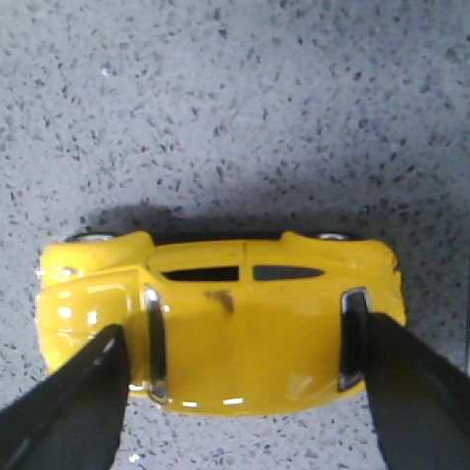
What's the sideways correction so the jaws line up with the yellow beetle?
5 millimetres to the left
From the wrist camera's point of view, how high or low is the yellow beetle relative to the gripper's aim?
8 millimetres up
